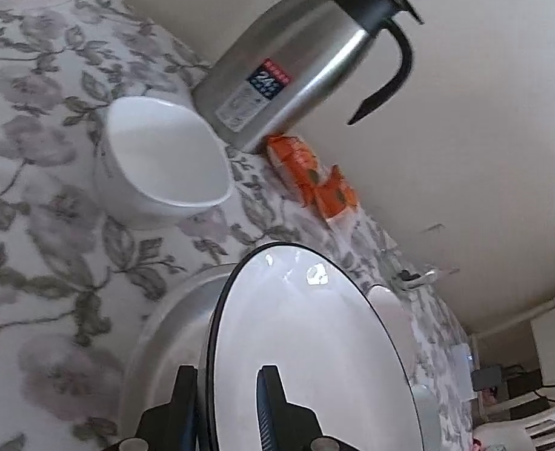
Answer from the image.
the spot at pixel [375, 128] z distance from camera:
22.9 in
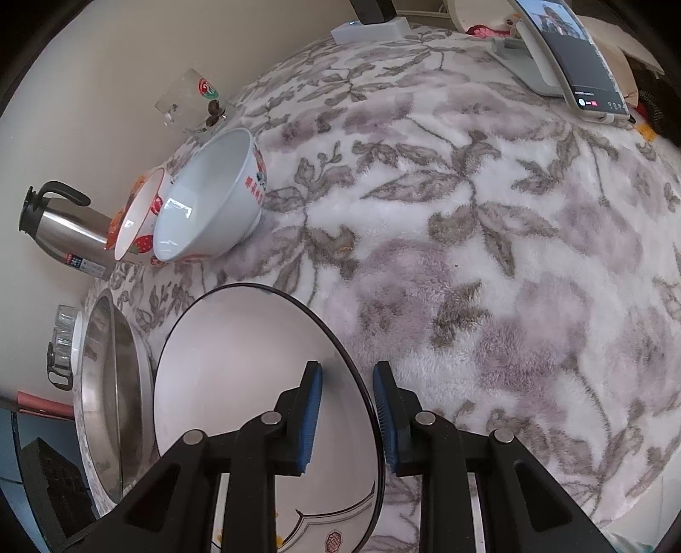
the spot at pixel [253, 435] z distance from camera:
2.6 in
